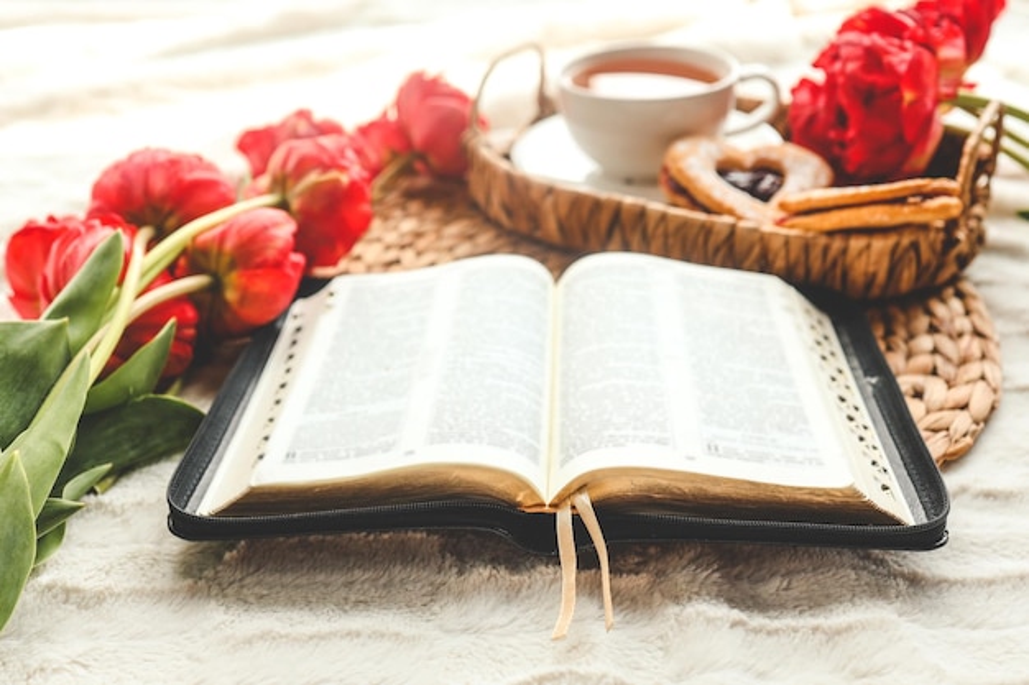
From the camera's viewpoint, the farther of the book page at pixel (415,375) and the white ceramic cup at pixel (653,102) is the white ceramic cup.
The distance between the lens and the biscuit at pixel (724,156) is 77.8cm.
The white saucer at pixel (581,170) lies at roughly 82.5cm from the camera.
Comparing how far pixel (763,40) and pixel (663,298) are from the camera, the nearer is pixel (663,298).
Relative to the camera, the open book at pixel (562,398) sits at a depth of 64.2cm.
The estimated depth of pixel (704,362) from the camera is 65.6cm.
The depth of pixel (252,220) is 69.7cm.
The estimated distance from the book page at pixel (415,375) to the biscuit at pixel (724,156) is 21.7cm.
